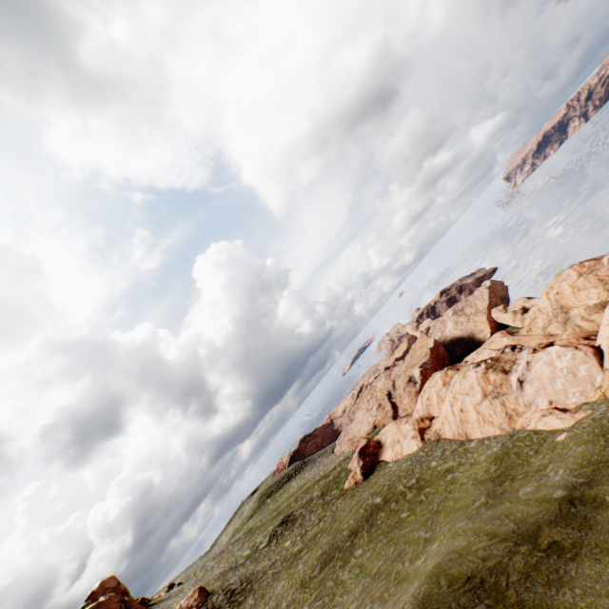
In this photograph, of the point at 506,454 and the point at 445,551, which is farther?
the point at 506,454

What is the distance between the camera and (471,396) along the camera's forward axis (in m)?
33.1

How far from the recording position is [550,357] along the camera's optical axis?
27328mm

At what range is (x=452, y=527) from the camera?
18766 mm

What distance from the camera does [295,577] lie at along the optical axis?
28.8 metres

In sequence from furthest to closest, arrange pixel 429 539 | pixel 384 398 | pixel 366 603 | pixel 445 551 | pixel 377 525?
pixel 384 398
pixel 377 525
pixel 429 539
pixel 366 603
pixel 445 551

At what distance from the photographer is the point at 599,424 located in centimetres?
2020

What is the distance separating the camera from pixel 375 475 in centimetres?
4422

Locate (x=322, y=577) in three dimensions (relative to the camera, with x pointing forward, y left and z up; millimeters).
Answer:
(26094, -1509, -23362)

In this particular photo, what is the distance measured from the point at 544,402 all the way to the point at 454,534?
16.5 meters

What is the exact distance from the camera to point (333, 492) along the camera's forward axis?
47875mm

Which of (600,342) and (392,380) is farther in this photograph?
(392,380)

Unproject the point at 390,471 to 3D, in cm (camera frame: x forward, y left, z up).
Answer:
(3947, -1116, -2165)

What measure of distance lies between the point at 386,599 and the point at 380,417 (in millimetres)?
54698

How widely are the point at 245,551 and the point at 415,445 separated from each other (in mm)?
28366

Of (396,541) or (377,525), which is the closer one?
(396,541)

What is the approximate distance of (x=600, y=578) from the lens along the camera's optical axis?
10797mm

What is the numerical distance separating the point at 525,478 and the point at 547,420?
8.12m

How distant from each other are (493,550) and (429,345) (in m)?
66.5

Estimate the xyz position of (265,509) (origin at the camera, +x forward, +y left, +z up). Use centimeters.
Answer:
(6806, 883, -4584)

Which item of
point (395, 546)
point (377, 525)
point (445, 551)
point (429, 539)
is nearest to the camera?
point (445, 551)

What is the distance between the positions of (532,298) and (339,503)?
2348 inches

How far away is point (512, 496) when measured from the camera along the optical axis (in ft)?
60.6
